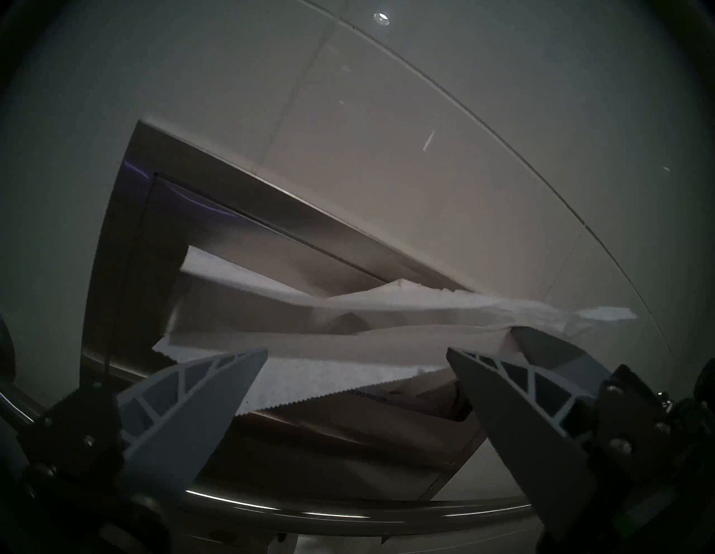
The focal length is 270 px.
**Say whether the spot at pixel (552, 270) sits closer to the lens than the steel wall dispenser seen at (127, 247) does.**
no

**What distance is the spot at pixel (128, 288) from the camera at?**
~17.2 cm

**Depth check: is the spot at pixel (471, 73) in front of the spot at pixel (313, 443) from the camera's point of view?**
yes

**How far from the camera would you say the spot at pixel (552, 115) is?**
~20.6 cm

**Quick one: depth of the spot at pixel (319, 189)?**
~18.7 cm

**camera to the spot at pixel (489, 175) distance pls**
~21.2 cm

